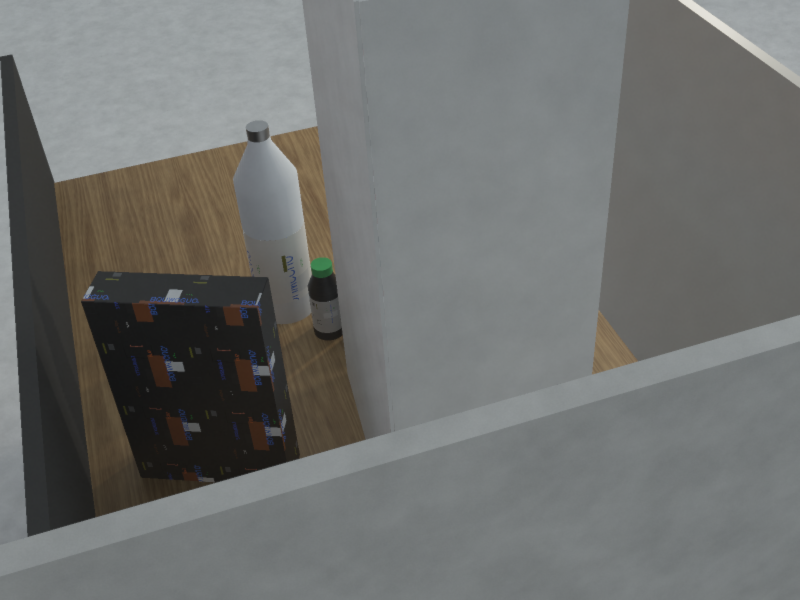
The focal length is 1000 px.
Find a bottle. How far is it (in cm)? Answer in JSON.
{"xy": [274, 223], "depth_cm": 136.3}
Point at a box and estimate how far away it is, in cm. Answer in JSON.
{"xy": [194, 372], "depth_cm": 112.8}
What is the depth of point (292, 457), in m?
1.241
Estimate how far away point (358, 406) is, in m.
1.310
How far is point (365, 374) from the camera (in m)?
1.127
